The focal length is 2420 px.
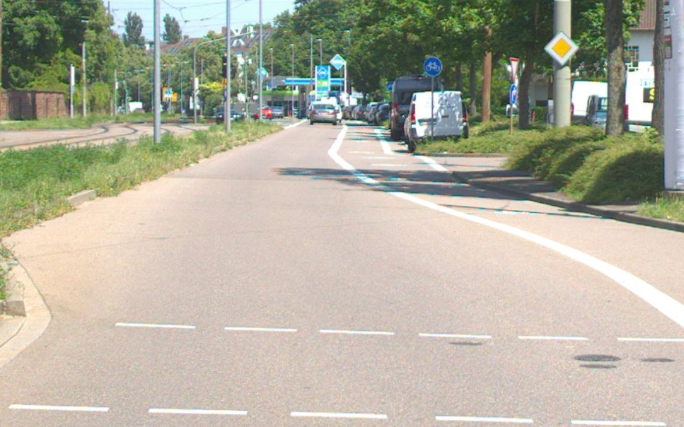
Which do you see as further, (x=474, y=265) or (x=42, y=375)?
(x=474, y=265)

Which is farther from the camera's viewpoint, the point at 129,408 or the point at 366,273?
the point at 366,273

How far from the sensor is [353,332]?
16.7 m

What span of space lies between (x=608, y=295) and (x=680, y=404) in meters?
7.00

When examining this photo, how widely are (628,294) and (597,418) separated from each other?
808 cm

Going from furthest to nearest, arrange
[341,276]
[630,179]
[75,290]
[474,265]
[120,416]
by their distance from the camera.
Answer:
[630,179] → [474,265] → [341,276] → [75,290] → [120,416]

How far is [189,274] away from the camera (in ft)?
70.6

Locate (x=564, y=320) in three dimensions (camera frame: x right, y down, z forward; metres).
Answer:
(1.65, 0.79, 18.05)

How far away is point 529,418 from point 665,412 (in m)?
0.83

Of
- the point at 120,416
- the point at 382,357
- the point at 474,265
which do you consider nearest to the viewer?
the point at 120,416

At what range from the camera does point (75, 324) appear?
54.4 ft

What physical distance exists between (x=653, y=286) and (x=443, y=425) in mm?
9248

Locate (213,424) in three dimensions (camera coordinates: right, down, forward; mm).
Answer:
(-631, 1028, 11978)

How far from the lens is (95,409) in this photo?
40.8 ft

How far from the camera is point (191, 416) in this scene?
1233 cm

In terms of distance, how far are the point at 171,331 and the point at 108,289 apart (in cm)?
303

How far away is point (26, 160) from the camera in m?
38.3

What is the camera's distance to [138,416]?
12108mm

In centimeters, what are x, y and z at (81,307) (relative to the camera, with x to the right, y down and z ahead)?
(-191, 69, 1788)

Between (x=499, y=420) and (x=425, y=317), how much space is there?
5.86 meters

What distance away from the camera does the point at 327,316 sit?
1788 centimetres

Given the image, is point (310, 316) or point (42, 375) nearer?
point (42, 375)

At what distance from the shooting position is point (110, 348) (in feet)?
50.2
